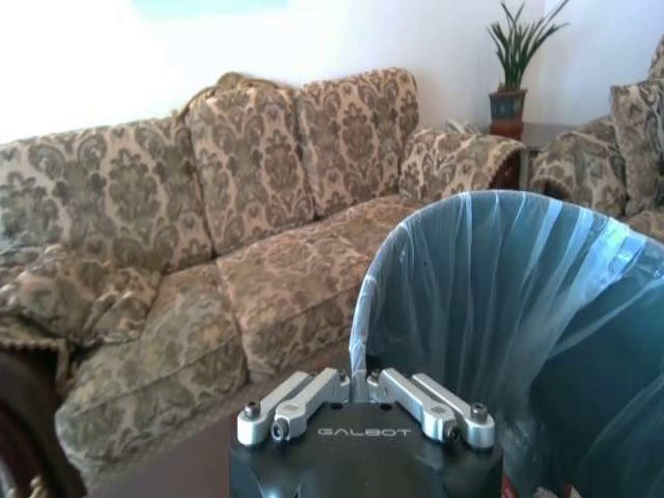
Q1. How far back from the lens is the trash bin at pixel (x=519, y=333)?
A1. Roughly 0.27 metres.

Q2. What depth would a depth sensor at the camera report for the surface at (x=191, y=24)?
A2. Approximately 1.70 metres.

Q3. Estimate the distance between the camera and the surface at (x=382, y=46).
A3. Somewhere near 2.19 metres.

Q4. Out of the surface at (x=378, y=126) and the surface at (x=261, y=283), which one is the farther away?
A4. I'd go with the surface at (x=378, y=126).

